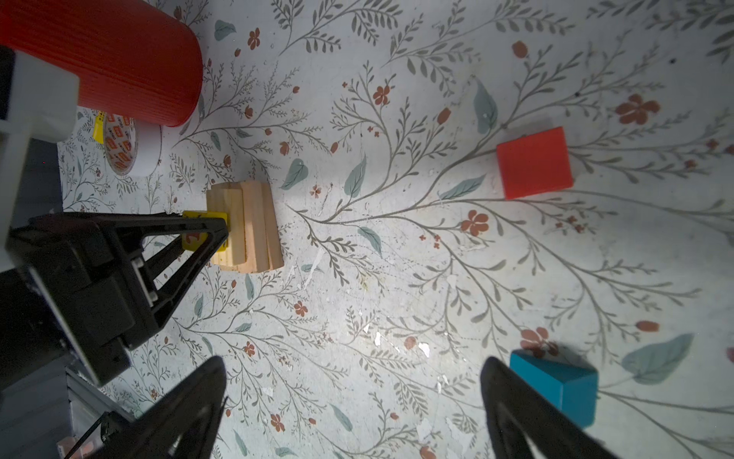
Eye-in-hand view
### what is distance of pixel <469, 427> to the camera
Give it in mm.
~177 millimetres

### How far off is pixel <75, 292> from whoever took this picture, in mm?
~111 millimetres

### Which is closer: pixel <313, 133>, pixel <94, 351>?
pixel <94, 351>

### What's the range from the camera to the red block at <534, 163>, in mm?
~137 millimetres

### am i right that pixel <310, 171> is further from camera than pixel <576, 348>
yes

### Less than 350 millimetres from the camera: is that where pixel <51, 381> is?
no

